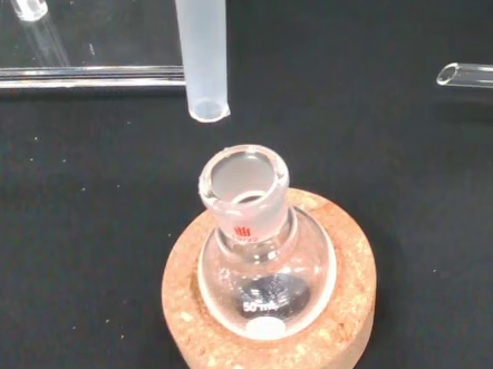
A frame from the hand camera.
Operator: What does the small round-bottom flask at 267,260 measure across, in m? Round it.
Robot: 0.04 metres
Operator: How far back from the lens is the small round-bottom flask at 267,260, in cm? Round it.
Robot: 22 centimetres
